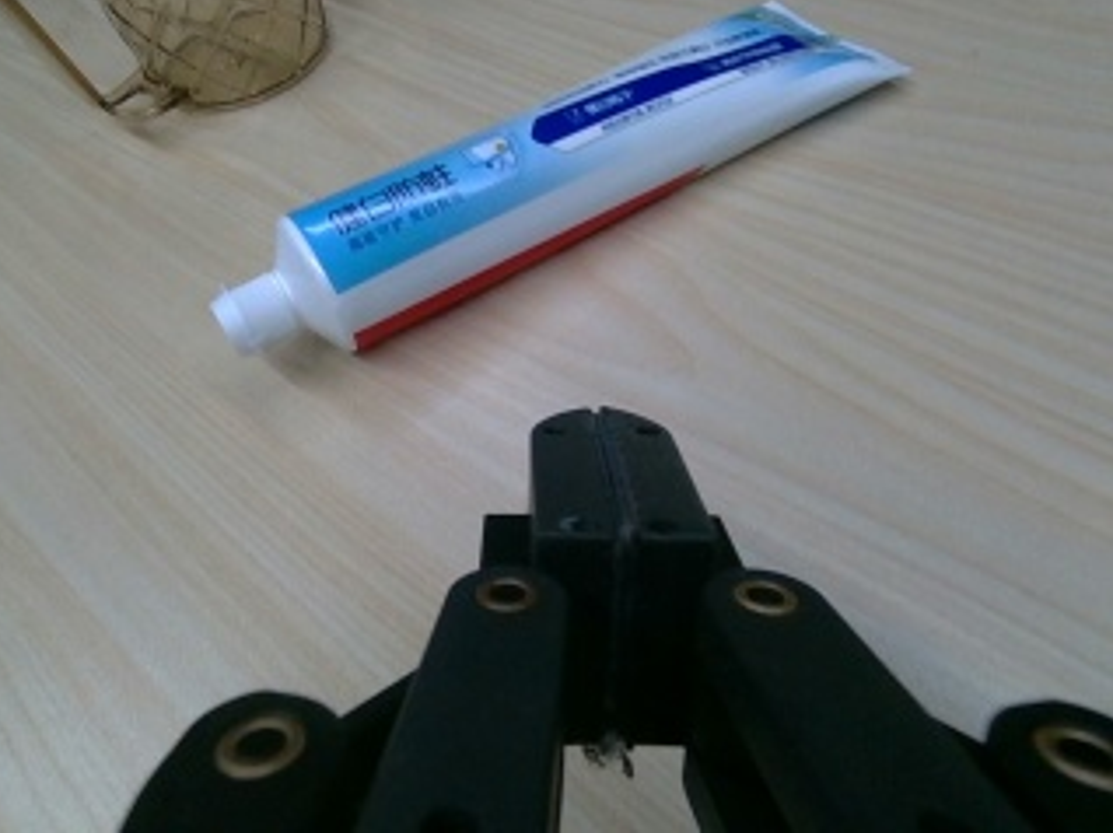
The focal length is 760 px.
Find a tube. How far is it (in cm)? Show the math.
Pixel: (432, 229)
Opposite edges: (523, 117), (582, 236)
Span in pixels = √((582 - 523)² + (236 - 117)²) = 133 px
Physical span ≈ 3.4 cm
Distance = focal length · physical span / span in pixels = 760 · 3.4 / 133 = 19.4 cm
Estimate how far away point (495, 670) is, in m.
0.061
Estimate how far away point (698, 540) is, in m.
0.076
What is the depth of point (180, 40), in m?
0.258
